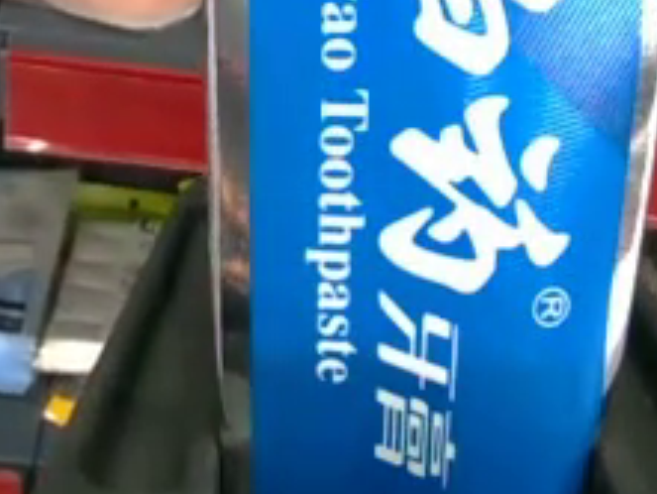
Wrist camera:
Which of pixel (129,16) and pixel (25,310) is at the front, depth-wise?
=> Pixel (129,16)
How far do you reckon pixel (129,16) is from pixel (25,310)?
=> 41.3 centimeters
Which is farther out, pixel (19,129) or pixel (43,263)?
=> Pixel (43,263)
I need to know: is pixel (57,224) nearer the camera than pixel (117,25) is? Answer yes or no.
=> No
